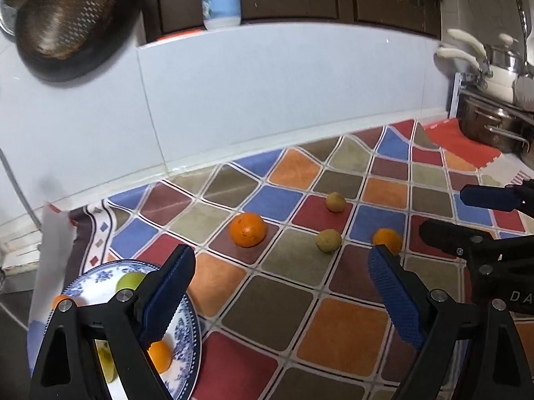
Measured across, the large orange comes to 4.3 cm.
Judging by eye, the large orange is 26.0 cm from the camera.
The camera sees the plate at a depth of 17.3 cm.
